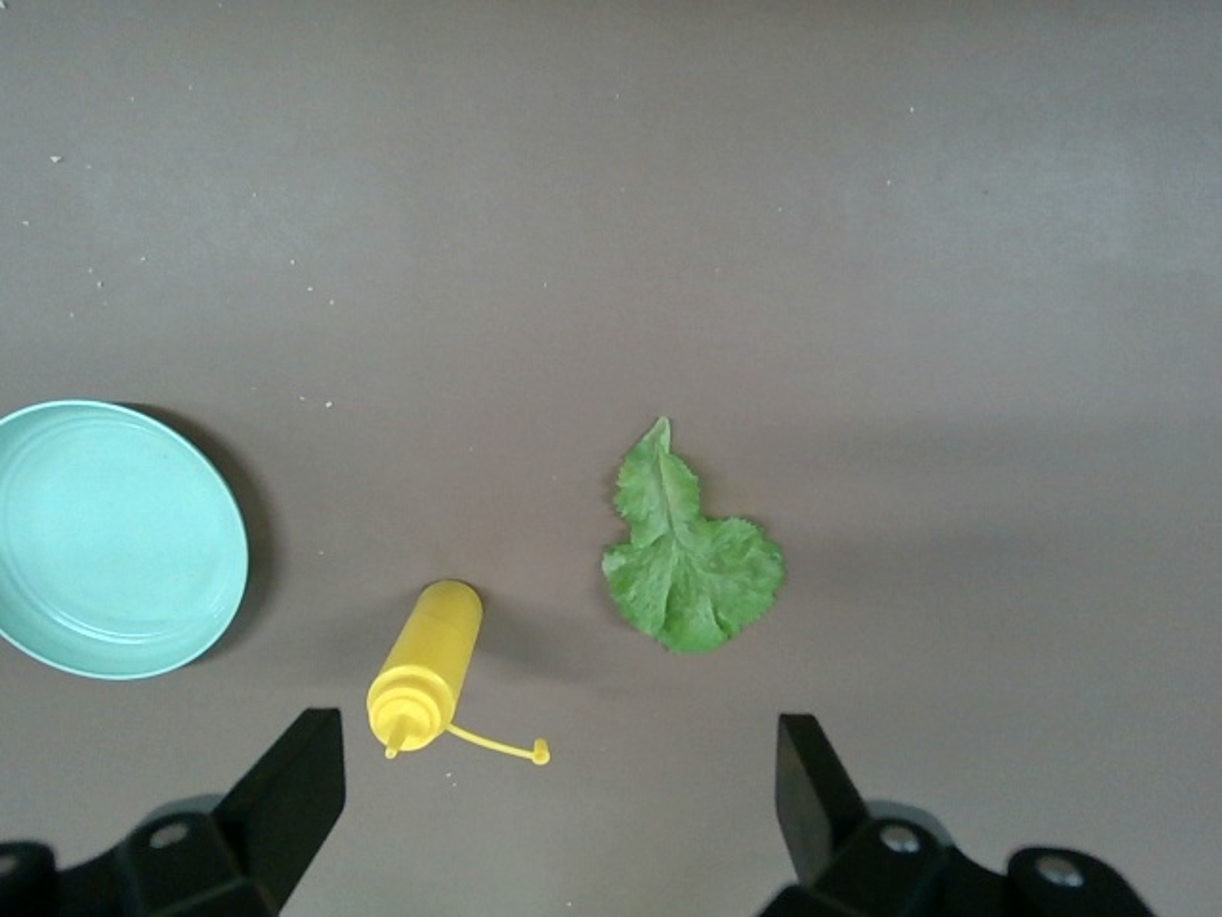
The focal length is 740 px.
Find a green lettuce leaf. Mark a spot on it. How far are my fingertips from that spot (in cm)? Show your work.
Where the fingertips would meet: at (566, 730), depth ≈ 16.4 cm
Green lettuce leaf: at (688, 553), depth ≈ 52.0 cm
Ahead = object depth - fingertip depth = 52.0 - 16.4 = 35.6 cm
Right of the fingertips ≈ 6.2 cm
Down from the fingertips ≈ 0.5 cm
Distance = √(ahead² + right² + down²) = √(35.6² + 6.2² + 0.5²) = 36.1 cm
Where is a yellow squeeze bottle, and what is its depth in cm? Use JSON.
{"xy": [432, 658], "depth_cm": 41.2}
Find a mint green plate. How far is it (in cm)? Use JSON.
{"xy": [113, 537], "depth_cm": 51.7}
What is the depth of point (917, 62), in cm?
46.6
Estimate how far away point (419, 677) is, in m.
0.391
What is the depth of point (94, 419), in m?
0.491
